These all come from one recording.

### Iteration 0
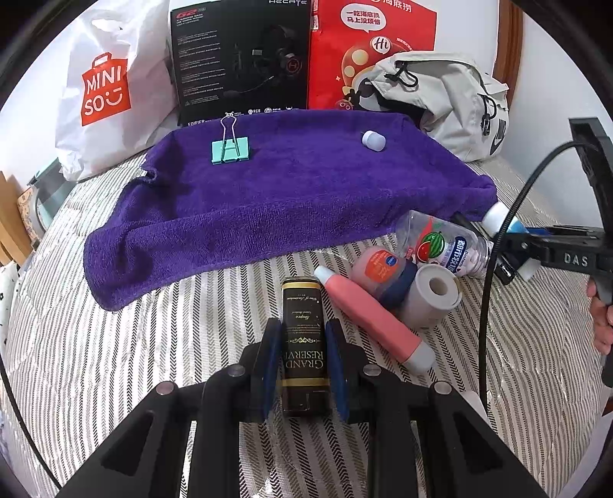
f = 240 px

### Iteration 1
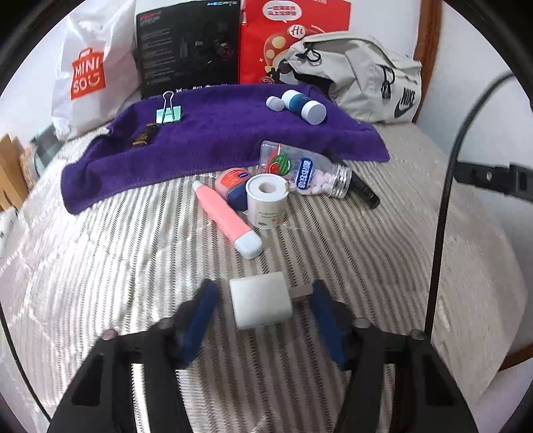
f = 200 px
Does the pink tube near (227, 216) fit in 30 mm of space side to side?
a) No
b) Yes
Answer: b) Yes
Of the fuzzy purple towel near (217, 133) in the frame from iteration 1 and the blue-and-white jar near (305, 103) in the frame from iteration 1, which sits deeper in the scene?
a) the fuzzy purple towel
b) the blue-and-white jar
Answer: b) the blue-and-white jar
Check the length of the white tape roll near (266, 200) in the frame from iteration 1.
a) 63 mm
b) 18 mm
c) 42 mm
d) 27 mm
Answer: c) 42 mm
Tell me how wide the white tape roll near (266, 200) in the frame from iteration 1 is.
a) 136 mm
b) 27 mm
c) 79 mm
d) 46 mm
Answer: b) 27 mm
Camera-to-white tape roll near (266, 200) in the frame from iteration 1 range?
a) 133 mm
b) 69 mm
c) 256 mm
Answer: a) 133 mm
